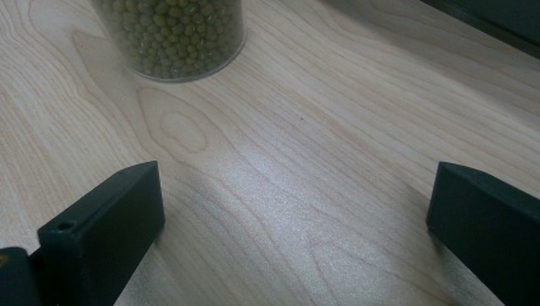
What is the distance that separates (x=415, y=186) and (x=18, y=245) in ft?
0.438

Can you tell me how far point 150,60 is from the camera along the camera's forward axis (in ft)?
0.363

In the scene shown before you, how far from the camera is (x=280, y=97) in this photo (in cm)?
11.4

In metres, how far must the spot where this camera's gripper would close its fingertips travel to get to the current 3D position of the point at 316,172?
0.016

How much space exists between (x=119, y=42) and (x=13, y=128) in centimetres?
5.5

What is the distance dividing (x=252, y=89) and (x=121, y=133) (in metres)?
0.055

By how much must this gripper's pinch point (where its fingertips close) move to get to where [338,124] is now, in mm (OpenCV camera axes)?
(18, -18, -5)

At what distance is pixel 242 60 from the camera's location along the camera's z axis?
0.124m

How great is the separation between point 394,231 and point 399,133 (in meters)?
0.038

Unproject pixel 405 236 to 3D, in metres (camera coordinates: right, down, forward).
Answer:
(0.043, 0.026, 0.087)

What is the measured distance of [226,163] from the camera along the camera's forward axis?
101 millimetres

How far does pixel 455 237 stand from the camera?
2.78 inches

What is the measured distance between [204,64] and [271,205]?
0.065 meters

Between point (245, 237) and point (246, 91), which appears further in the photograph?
point (246, 91)

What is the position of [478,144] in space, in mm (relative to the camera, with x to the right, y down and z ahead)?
(77, -3, 102)

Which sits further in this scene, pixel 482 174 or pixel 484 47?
pixel 484 47

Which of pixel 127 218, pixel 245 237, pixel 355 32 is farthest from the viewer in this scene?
pixel 355 32

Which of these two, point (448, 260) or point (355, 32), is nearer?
point (448, 260)

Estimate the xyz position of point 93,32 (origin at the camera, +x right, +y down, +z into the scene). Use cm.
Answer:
(-8.7, -6.0, 13.7)

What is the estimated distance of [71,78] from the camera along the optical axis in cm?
12.3

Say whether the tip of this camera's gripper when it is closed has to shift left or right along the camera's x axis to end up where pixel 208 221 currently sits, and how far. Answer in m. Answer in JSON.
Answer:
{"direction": "left", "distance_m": 0.029}

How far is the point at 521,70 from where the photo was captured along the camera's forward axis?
0.383 feet

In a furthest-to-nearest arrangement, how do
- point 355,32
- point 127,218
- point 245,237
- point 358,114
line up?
point 355,32 → point 358,114 → point 245,237 → point 127,218

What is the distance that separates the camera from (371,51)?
125 millimetres

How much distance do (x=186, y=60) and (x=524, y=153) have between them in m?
0.131

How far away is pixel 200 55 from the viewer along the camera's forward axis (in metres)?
0.111

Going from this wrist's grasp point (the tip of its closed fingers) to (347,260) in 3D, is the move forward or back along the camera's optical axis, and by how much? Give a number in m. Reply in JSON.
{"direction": "back", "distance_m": 0.028}
